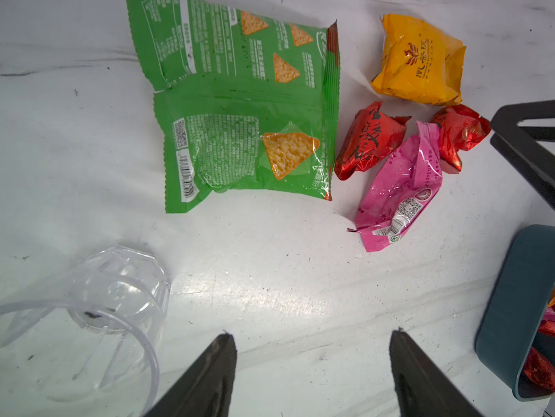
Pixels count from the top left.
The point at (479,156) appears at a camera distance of 27 cm.
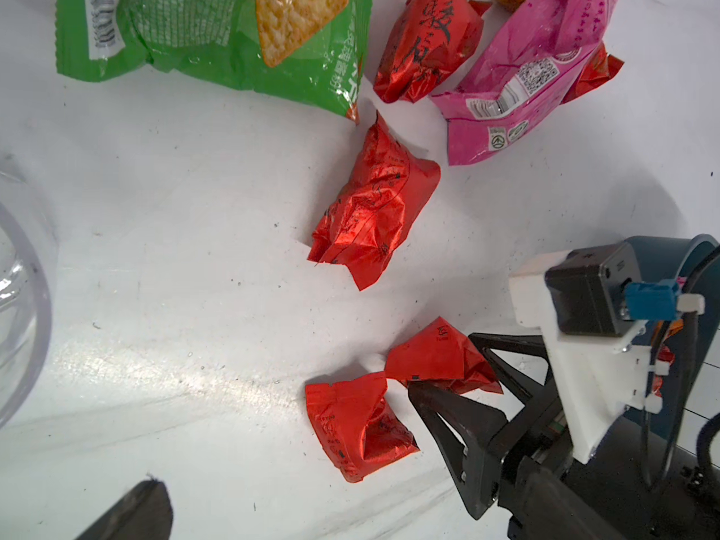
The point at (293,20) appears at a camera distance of 16 cm.
